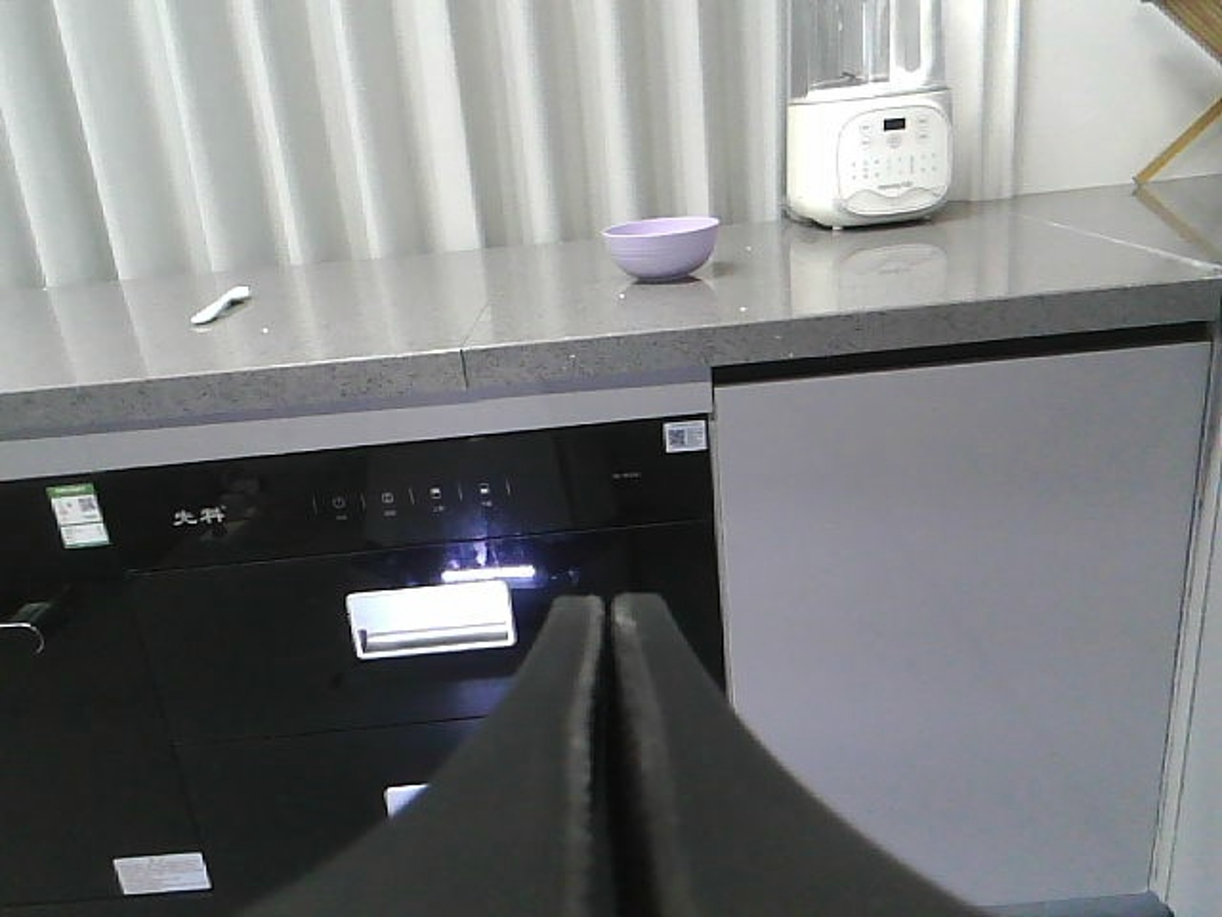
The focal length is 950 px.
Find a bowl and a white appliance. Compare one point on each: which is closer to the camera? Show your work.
Bowl: pixel (655, 249), depth ≈ 110.8 cm
White appliance: pixel (867, 115), depth ≈ 122.0 cm
Depths: 110.8 < 122.0
Answer: bowl
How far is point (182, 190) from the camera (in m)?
1.500
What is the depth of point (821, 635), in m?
1.014
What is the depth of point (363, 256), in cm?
150.3
